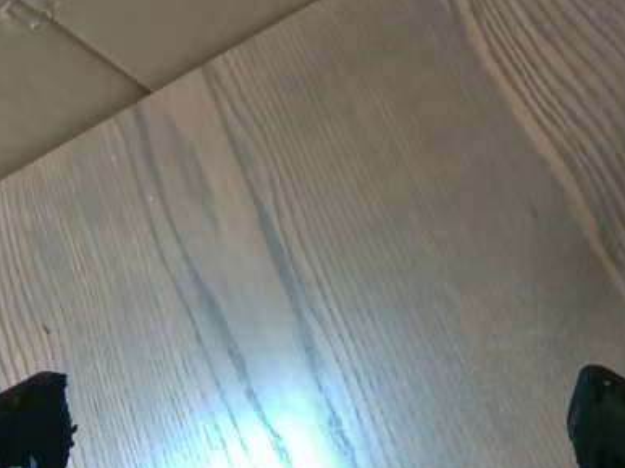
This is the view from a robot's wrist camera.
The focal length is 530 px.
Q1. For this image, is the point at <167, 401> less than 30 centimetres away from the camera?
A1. No.

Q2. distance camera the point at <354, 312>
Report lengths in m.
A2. 0.354

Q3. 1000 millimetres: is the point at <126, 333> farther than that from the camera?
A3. No.

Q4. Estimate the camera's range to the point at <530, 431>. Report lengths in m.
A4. 0.314

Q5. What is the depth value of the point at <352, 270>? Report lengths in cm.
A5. 36.0

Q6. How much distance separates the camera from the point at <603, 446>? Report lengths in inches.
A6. 3.4

